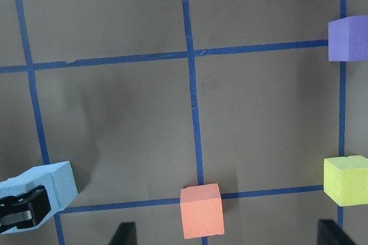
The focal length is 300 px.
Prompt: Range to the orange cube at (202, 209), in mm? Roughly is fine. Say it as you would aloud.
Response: four hundred thirty-eight millimetres

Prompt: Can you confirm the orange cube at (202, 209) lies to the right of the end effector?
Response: nope

